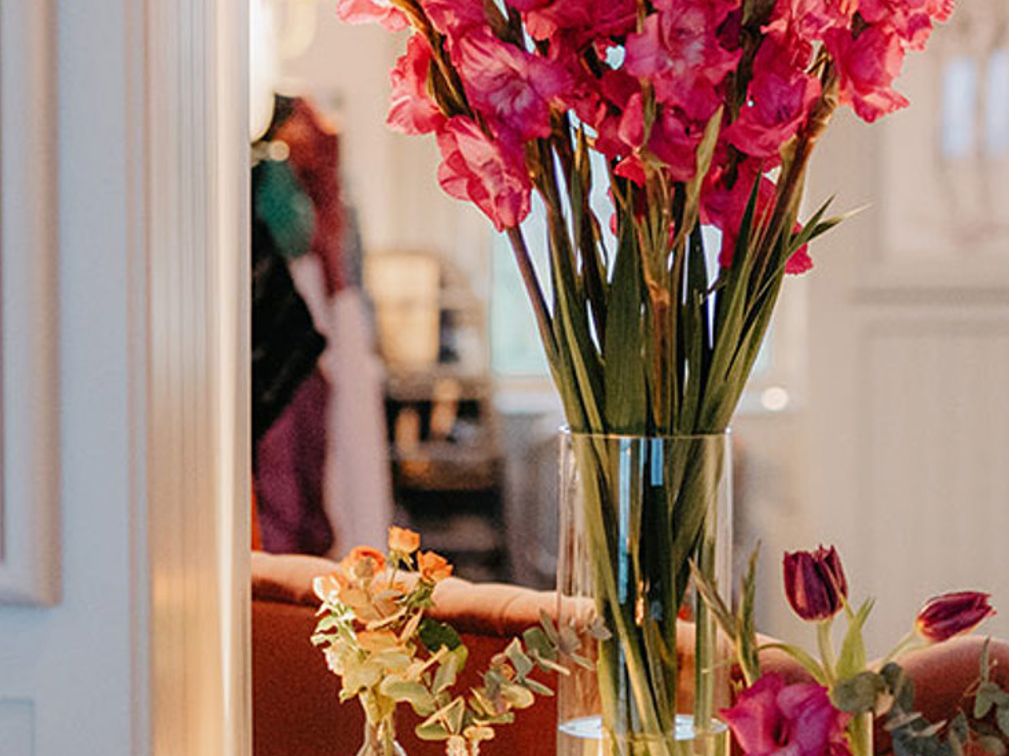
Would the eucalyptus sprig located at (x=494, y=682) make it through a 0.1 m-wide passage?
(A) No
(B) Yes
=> (B)
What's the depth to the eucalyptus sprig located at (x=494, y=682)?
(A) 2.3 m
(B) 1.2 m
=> (A)
